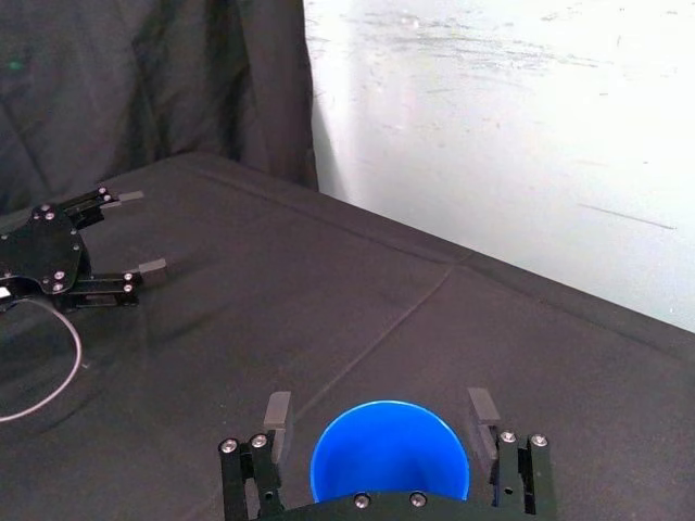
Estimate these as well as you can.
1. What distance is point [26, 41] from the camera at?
0.589 metres.
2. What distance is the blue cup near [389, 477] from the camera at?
0.218 metres.
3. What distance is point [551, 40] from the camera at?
0.554 metres.
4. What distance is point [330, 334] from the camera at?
0.385 metres.
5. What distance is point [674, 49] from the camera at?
0.474 metres.
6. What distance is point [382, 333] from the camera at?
0.381 metres.
